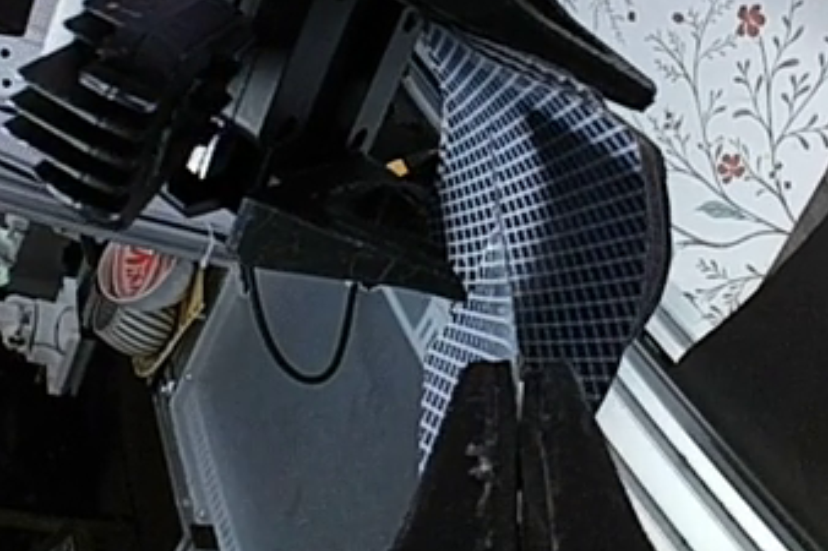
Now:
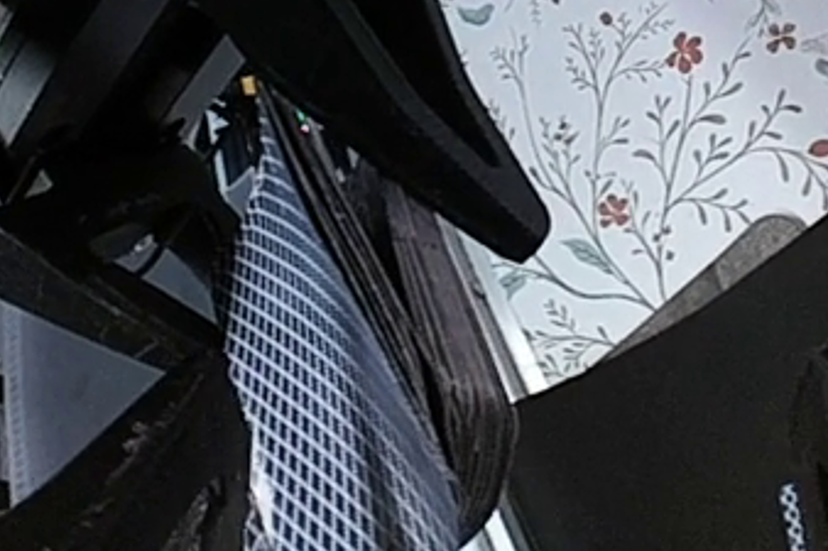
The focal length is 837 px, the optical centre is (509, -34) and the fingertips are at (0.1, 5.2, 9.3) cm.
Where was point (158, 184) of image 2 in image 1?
[359, 174]
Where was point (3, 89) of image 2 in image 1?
[247, 94]
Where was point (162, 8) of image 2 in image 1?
[349, 14]
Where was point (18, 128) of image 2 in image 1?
[262, 123]
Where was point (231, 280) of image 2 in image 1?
[441, 234]
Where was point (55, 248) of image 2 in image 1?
[302, 210]
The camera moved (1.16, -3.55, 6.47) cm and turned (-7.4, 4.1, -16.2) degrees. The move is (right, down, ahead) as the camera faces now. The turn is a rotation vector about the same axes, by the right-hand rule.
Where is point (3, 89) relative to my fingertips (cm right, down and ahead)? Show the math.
Same point in image 1: (247, 94)
Lens distortion: large, but it mostly cancels out here
Corrected for the turn = (247, 94) rotated by (7.4, -4.1, 16.2) degrees = (171, -100)
Shift in y = -100 - 89 = -189 px
Pixels from centre = -100 - (-34) = -66 px
Depth = (focal length * move down - pixels from centre * move ahead) / shift = (837 * (-3.55) - (-66) * 6.47) / (-189) = (-2971.35 - (-427.02)) / (-189) = -2544.33 / (-189) = 13.5 cm
Right of the camera ≈ -9.4 cm
Down from the camera ≈ 2.3 cm
From the fingertips = (right, down, depth) - fingertips = (-9.4, 2.3, 13.5) - (0.1, 5.2, 9.3) = (-9.5, -2.9, 4.2) cm
Would the fingertips close on that exact spot? no
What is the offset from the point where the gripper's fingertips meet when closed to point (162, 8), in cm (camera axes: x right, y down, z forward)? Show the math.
Same point in image 1: (349, 14)
Lens distortion: large, but it mostly cancels out here
Corrected for the turn = (349, 14) rotated by (7.4, -4.1, 16.2) degrees = (294, -149)
Shift in y = -149 - 8 = -157 px
Pixels from centre = -149 - (-34) = -115 px
Depth = (focal length * move down - pixels from centre * move ahead) / shift = (837 * (-3.55) - (-115) * 6.47) / (-157) = (-2971.35 - (-744.05)) / (-157) = -2227.3 / (-157) = 14.2 cm
Right of the camera ≈ -6.3 cm
Down from the camera ≈ 0.8 cm
From the fingertips = (right, down, depth) - fingertips = (-6.3, 0.8, 14.2) - (0.1, 5.2, 9.3) = (-6.4, -4.4, 4.9) cm
Would the fingertips close on that exact spot? no
